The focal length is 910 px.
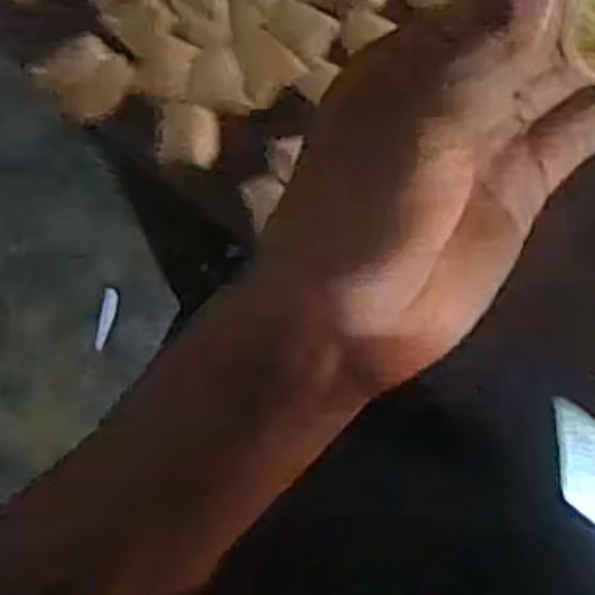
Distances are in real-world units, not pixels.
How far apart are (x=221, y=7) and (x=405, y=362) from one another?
32.4cm

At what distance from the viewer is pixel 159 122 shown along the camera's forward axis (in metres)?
0.534

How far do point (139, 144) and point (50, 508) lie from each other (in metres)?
0.258

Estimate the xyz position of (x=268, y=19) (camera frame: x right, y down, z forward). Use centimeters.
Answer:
(-1.7, -16.5, 52.4)

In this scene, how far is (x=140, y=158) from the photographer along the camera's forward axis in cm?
54.0

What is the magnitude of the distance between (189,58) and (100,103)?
0.194ft

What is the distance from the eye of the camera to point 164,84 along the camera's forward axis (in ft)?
1.740

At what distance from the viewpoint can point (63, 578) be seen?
335 mm

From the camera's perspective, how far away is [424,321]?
26.5cm

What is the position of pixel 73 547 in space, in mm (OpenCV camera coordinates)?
(-76, 84, 335)

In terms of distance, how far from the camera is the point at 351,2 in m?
0.529

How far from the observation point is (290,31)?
1.731 ft

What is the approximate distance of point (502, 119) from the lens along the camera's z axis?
0.280 metres

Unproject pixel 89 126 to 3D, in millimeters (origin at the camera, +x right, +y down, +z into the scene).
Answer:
(-124, -102, 540)

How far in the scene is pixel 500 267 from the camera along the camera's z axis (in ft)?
0.921
